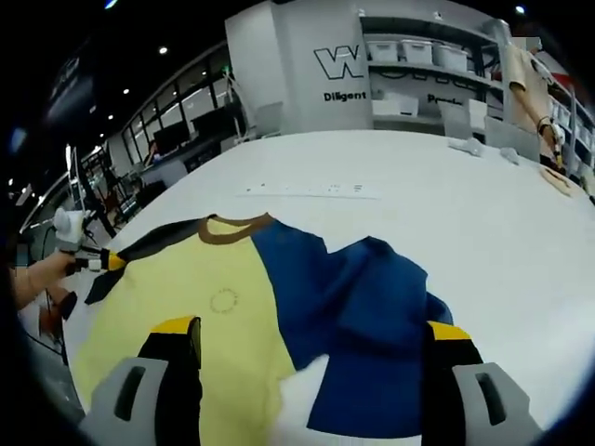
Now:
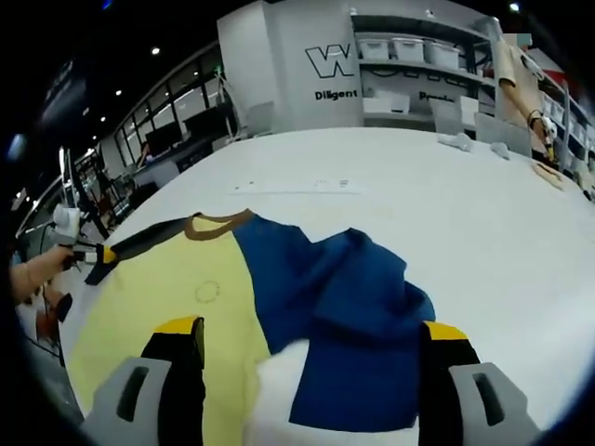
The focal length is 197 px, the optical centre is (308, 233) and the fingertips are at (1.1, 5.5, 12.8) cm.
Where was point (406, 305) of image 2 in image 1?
[427, 315]
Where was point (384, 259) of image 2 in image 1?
[405, 269]
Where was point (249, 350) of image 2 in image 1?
[272, 366]
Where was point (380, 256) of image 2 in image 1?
[402, 266]
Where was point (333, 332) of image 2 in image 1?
[356, 345]
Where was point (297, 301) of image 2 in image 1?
[320, 312]
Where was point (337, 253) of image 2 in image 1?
[356, 261]
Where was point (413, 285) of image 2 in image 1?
[434, 297]
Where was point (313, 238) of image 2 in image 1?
[331, 247]
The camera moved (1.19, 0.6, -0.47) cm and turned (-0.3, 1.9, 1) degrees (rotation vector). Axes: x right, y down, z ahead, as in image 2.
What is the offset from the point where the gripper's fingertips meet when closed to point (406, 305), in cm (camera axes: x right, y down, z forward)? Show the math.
Match in image 1: (427, 315)
Lens distortion: too large to triangulate
Estimated depth ≈ 14.0 cm
Right of the camera ≈ 8.1 cm
Down from the camera ≈ 5.9 cm
Offset = (right, down, depth) - fingertips = (8.1, 5.9, 14.0) - (1.1, 5.5, 12.8) = (7.0, 0.4, 1.2) cm
If I closed now, would that point be between the fingertips? no
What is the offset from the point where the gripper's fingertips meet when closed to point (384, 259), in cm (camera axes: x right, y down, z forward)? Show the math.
Match in image 1: (405, 269)
Lens distortion: too large to triangulate
Estimated depth ≈ 16.8 cm
Right of the camera ≈ 6.9 cm
Down from the camera ≈ 2.4 cm
Offset = (right, down, depth) - fingertips = (6.9, 2.4, 16.8) - (1.1, 5.5, 12.8) = (5.8, -3.1, 4.0) cm
If I closed now, would that point be between the fingertips? no
